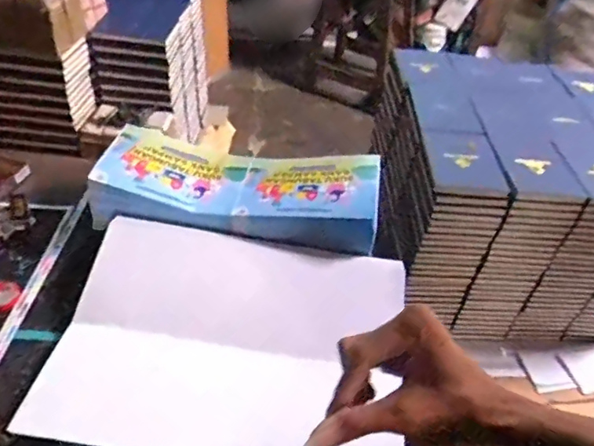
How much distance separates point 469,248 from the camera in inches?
44.98

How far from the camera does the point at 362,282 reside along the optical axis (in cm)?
55.4

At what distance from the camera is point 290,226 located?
57.2cm

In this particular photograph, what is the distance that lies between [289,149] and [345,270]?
5.860 feet

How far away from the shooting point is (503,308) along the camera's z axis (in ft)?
4.144

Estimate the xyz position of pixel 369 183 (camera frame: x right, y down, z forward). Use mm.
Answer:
(80, -44, 583)

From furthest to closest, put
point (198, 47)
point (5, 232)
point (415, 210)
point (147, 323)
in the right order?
point (198, 47) > point (415, 210) > point (5, 232) > point (147, 323)

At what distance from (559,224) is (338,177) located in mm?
695

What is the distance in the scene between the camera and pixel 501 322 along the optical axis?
1.289 metres

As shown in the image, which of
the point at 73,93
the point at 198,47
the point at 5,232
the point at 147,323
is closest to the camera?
the point at 147,323

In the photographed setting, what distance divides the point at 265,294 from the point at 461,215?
64.7cm

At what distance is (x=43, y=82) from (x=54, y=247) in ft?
3.469

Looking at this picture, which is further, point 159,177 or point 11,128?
point 11,128

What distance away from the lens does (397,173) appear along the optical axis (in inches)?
41.46

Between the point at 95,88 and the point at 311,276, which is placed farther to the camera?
the point at 95,88

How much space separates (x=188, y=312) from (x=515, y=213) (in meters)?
0.770

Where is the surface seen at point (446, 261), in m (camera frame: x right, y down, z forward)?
(0.337, 0.086, 1.178)

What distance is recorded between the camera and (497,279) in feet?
3.956

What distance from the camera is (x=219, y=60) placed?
9.137 ft

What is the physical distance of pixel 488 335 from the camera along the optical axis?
131.1 cm

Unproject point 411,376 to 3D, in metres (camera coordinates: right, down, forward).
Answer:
(0.073, 0.098, 0.335)

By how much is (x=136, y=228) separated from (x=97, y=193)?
0.063m

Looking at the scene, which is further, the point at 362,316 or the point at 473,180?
the point at 473,180
